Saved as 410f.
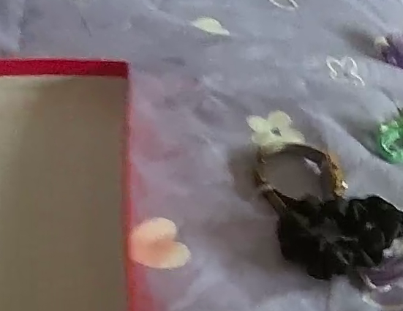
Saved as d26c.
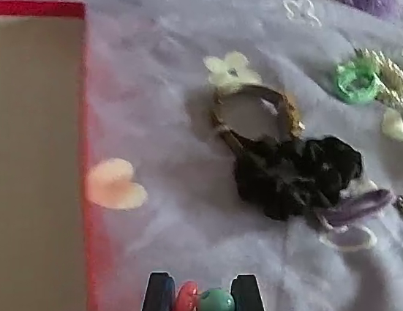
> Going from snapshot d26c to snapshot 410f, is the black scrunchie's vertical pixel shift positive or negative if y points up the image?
negative
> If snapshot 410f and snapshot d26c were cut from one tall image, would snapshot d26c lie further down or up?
down
